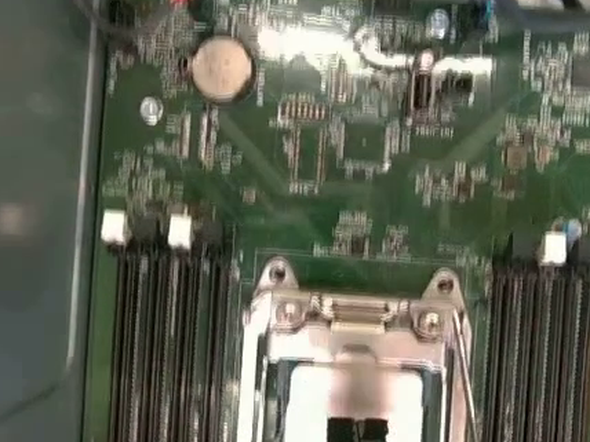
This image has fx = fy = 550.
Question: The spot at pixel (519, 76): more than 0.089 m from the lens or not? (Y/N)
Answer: Y.

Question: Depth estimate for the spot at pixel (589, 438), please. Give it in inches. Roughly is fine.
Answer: Approximately 7 in.

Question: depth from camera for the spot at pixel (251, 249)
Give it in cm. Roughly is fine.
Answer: Approximately 18 cm.

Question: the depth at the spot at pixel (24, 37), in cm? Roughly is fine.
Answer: Approximately 14 cm.

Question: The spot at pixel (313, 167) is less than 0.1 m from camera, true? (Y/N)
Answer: N.

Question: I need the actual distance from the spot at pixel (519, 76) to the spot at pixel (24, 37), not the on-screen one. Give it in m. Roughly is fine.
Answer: Approximately 0.15 m.

